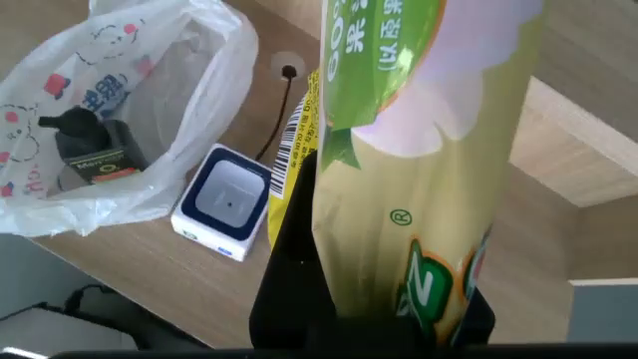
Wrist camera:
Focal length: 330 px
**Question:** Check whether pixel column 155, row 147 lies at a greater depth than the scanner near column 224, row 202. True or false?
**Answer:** true

